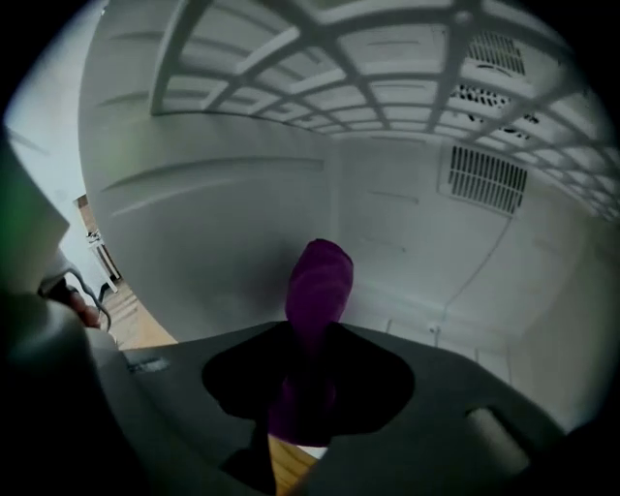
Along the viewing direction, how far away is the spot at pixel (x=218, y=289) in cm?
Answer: Roughly 8.6 cm from the viewpoint.
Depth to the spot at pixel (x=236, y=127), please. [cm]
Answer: Around 6.5 cm.
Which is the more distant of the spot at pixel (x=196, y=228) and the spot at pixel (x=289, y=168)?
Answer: The spot at pixel (x=289, y=168) is more distant.
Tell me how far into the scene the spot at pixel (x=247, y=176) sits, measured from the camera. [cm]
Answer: I'd say 8.4 cm.
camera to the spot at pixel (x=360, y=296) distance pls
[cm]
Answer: About 17.9 cm.
